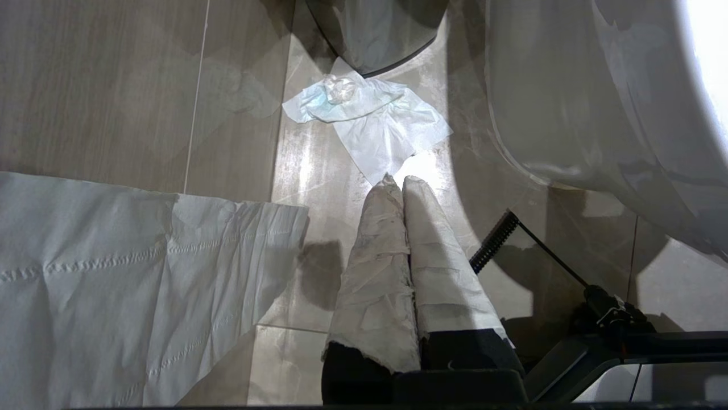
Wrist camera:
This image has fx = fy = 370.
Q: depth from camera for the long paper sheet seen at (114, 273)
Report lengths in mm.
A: 125
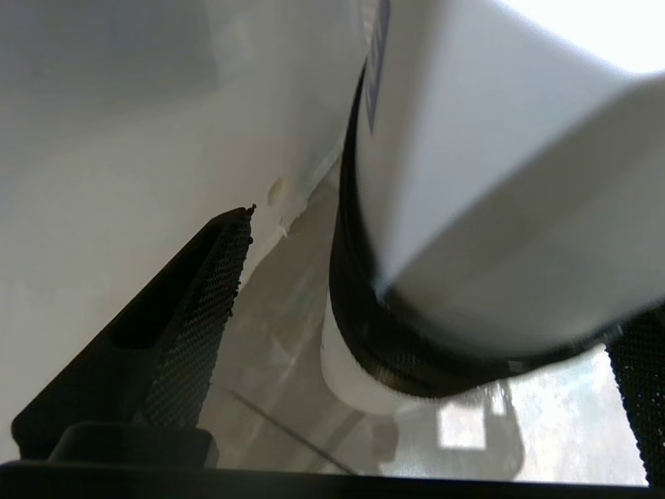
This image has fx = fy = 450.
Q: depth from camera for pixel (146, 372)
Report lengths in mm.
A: 74
